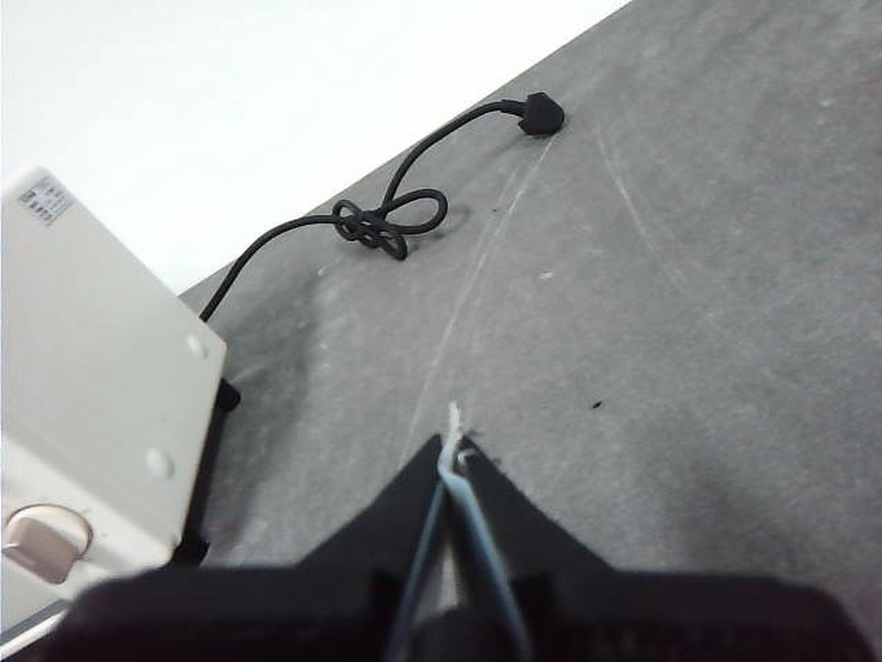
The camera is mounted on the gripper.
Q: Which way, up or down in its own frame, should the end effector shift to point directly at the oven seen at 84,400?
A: down
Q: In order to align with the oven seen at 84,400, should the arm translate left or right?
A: left
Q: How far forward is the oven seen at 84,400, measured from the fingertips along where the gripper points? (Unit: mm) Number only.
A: 168
